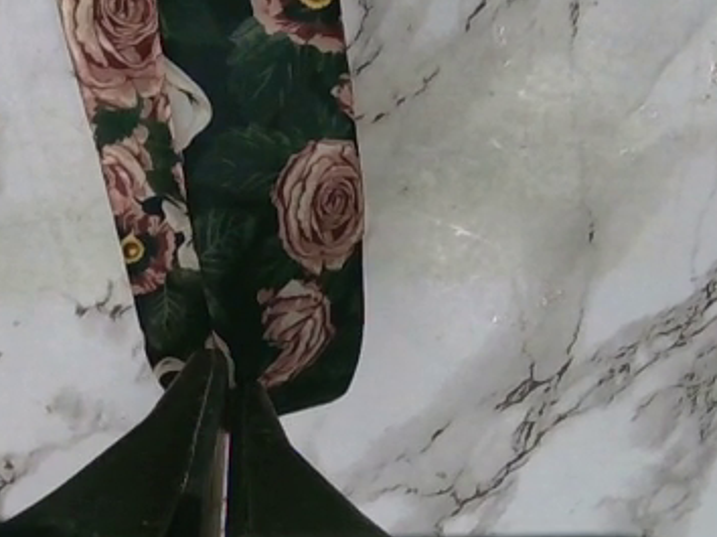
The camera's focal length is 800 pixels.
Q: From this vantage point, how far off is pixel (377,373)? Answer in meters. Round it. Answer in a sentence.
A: Relative to the camera, pixel (377,373) sits at a depth of 0.22 meters.
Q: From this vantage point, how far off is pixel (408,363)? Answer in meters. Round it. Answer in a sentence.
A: Relative to the camera, pixel (408,363) sits at a depth of 0.22 meters.
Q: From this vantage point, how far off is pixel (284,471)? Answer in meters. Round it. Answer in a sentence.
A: Relative to the camera, pixel (284,471) sits at a depth of 0.10 meters.
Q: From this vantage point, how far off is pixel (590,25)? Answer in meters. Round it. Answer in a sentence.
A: Relative to the camera, pixel (590,25) sits at a depth of 0.18 meters.
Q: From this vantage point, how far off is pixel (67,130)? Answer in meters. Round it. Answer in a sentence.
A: Relative to the camera, pixel (67,130) sits at a depth of 0.19 meters.
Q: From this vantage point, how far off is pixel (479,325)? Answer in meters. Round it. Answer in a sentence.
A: Relative to the camera, pixel (479,325) sits at a depth of 0.21 meters.
